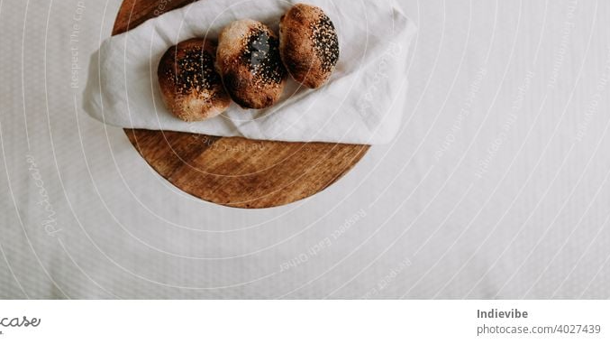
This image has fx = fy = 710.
Please tell me the depth of the sourdough roll located at (250,63) as seen from the camera. Report lengths in centimetres. Reply in plain English. -> 77.0 cm or so.
Am I right that the sourdough roll located at (250,63) is wider than 3 cm? -> yes
Okay, and how long is the sourdough roll located at (250,63) (centimetres)? Reply in plain English. -> 9.9 cm or so.
Estimate, in the real 3D scene, the distance from the sourdough roll located at (250,63) to the folded cloth located at (265,0). Report lengths in centimetres. Reply in plain English. -> 8.6 cm or so.
